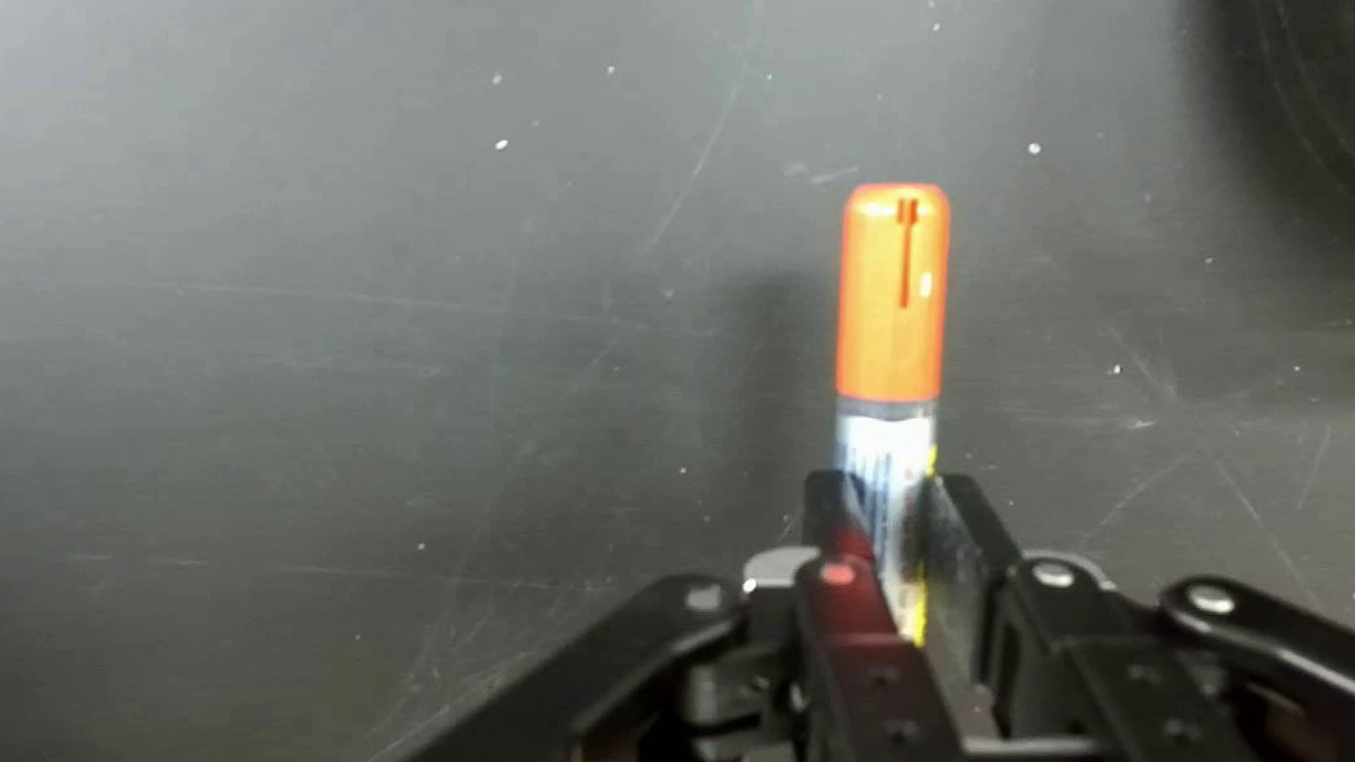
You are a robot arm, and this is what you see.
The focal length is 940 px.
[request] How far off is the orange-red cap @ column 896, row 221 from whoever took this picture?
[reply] I'd estimate 6.2in.
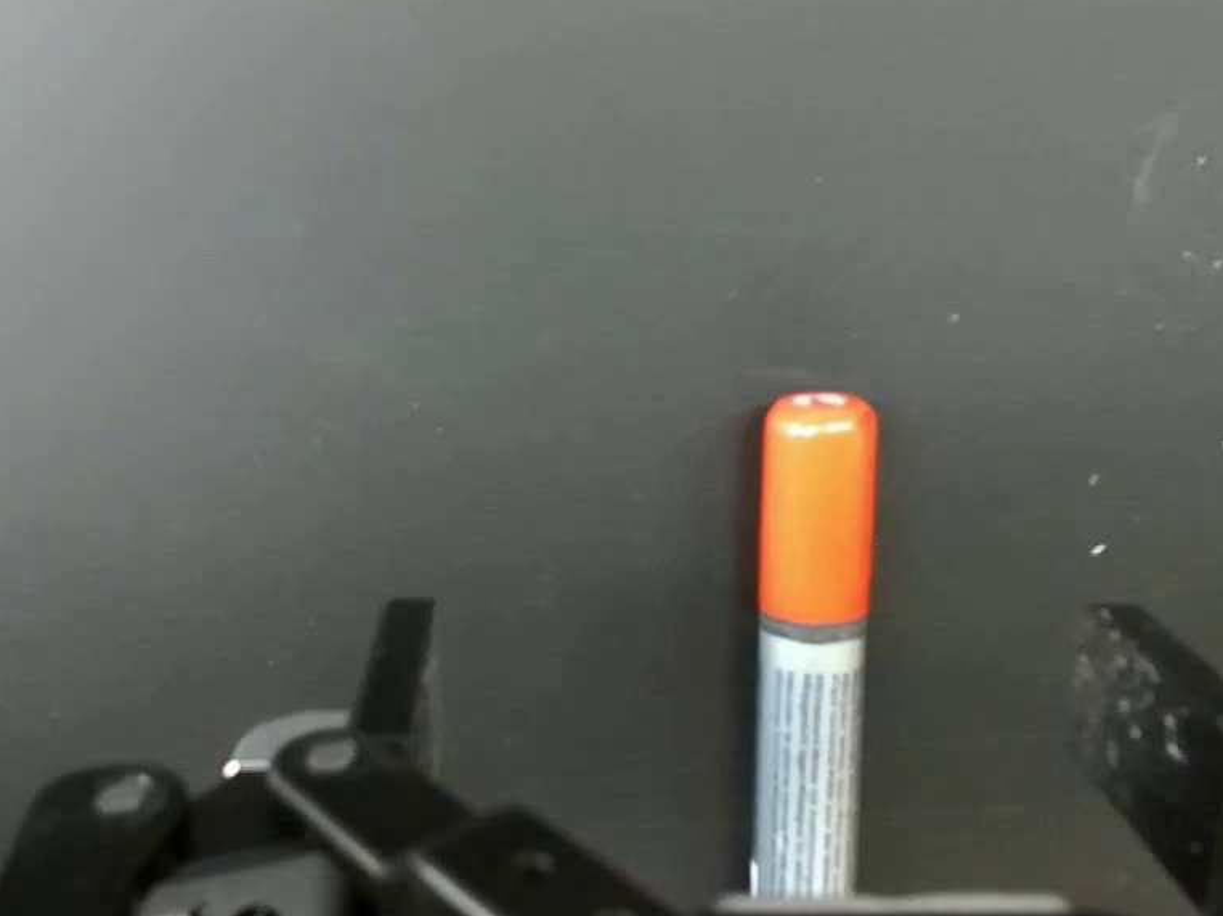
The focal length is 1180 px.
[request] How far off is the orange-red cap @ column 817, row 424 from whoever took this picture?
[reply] I'd estimate 7.6in.
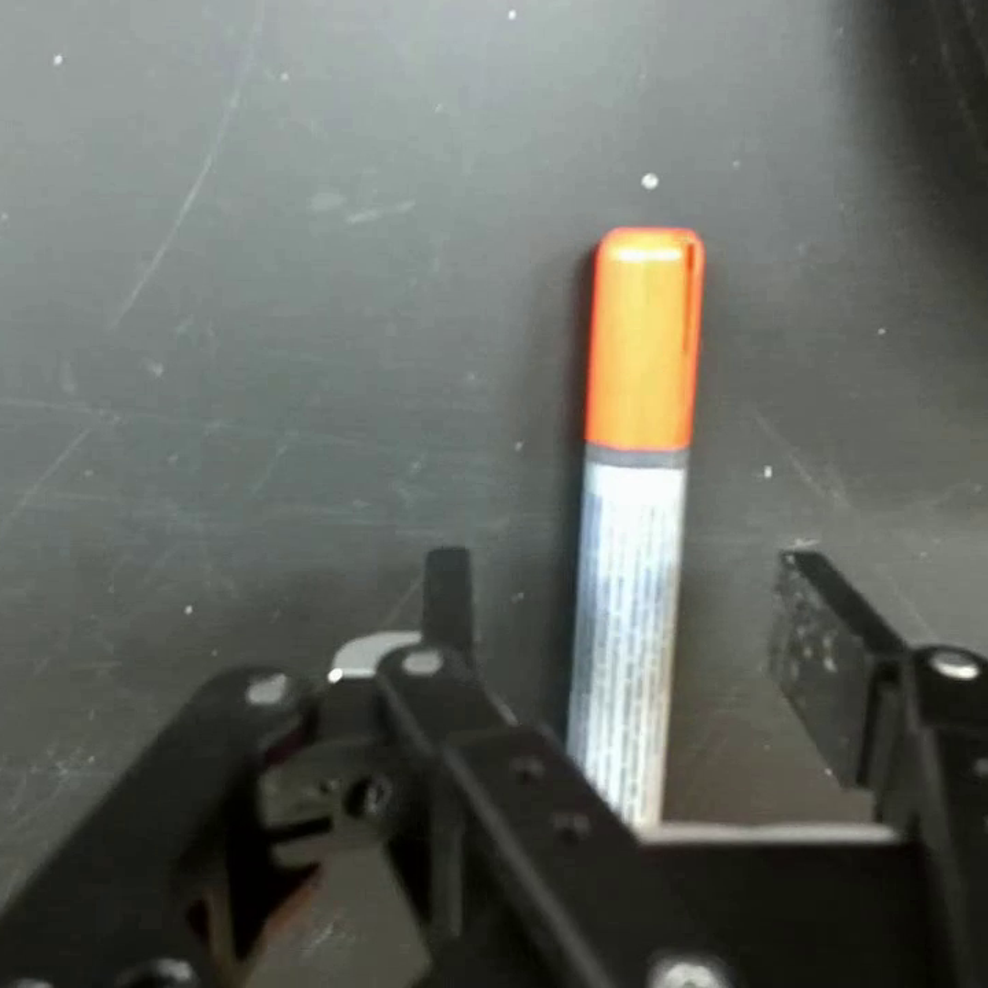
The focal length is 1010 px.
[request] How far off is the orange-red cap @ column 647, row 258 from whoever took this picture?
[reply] I'd estimate 6.6in.
